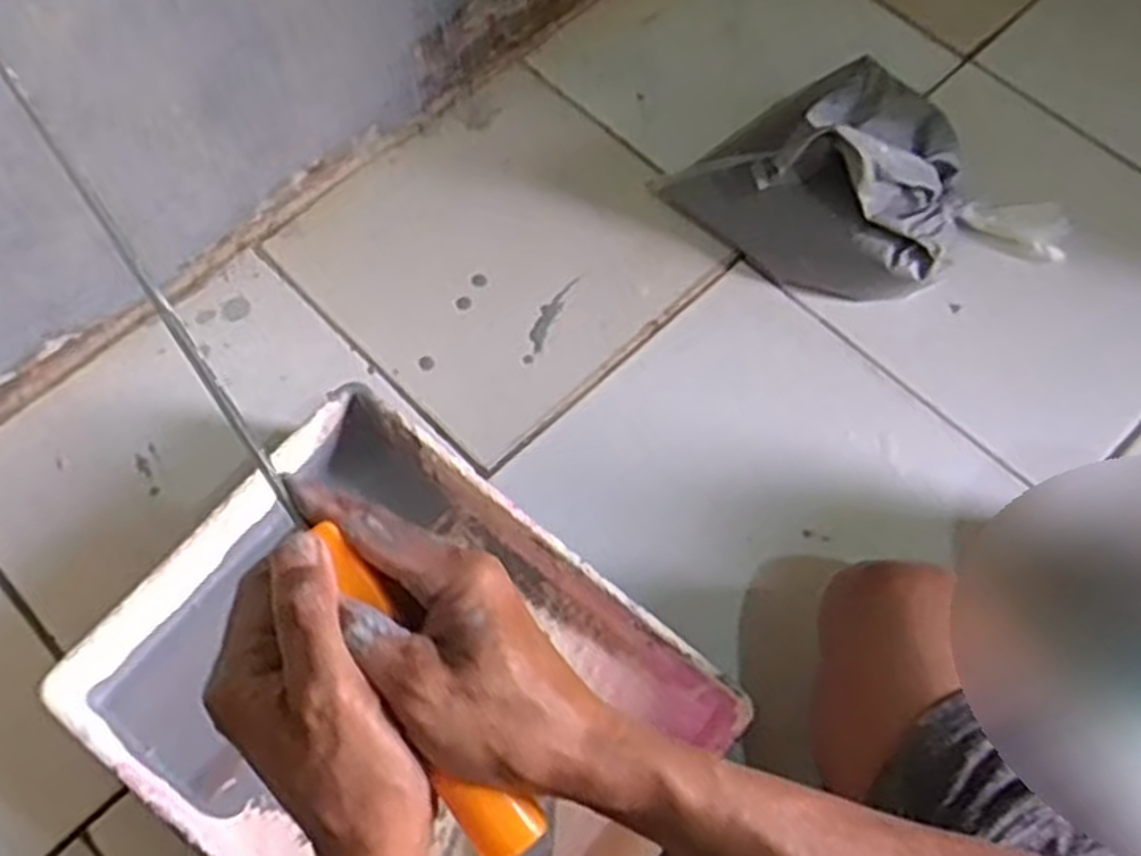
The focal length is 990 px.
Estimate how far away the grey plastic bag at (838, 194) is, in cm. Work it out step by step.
Endpoints: (658, 186), (1063, 255)
Real size ≈ 33.6 cm
Size in pixels = √((1063 − 658)² + (255 − 186)²) = 411 px
Depth = focal length × real size ÷ size in pixels = 990 × 33.6 ÷ 411 = 80.9 cm
